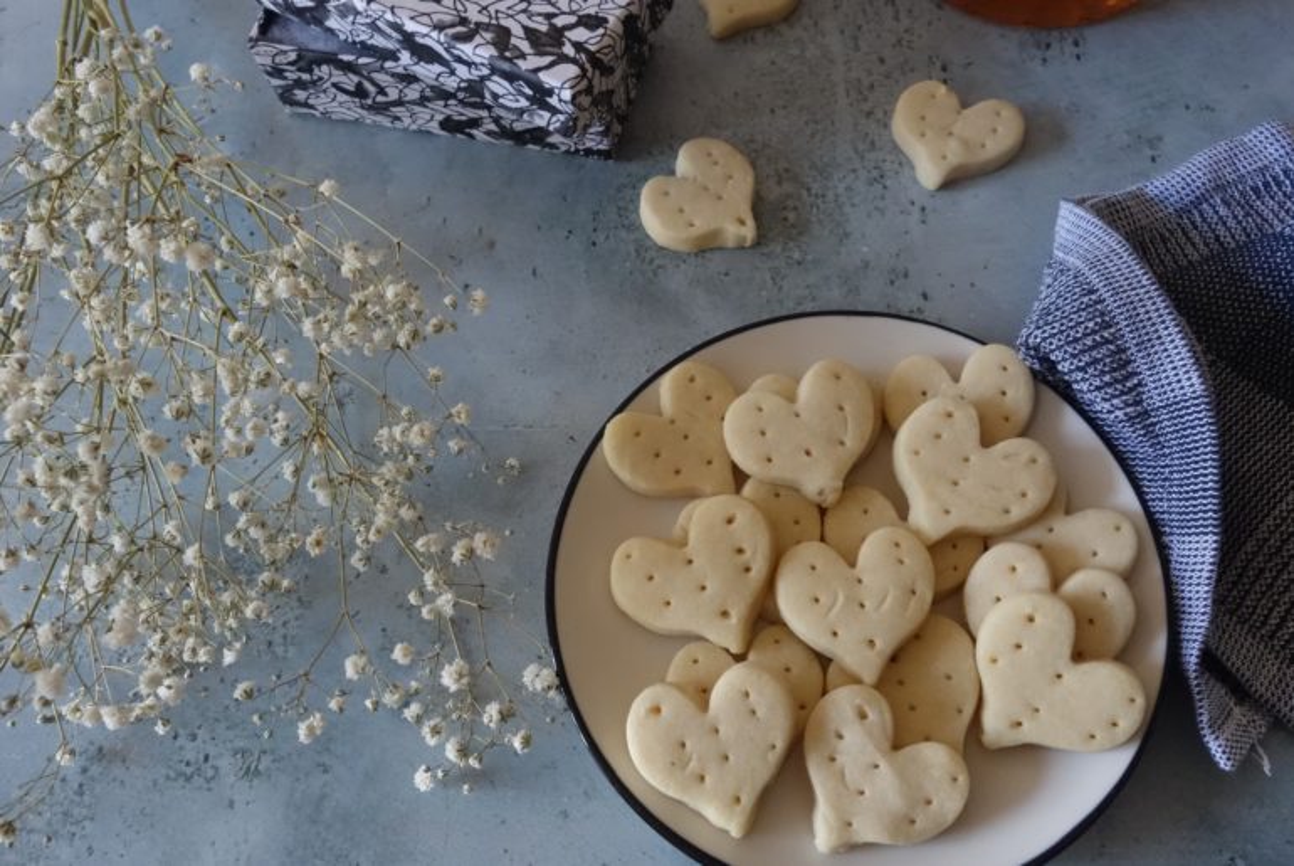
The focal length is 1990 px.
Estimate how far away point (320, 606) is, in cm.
70.3
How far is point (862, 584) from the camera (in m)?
0.65
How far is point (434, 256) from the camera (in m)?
0.76
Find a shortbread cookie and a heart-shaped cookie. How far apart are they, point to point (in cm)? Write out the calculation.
Shortbread cookie: pixel (876, 776), depth ≈ 63.0 cm
Heart-shaped cookie: pixel (715, 744), depth ≈ 63.4 cm
Difference across the image ≈ 5.2 cm
Depth difference = 63.4 − 63.0 = 0.4 cm
Distance = √(difference across the image² + depth difference²) = √(5.2² + 0.4²) = 5.2 cm
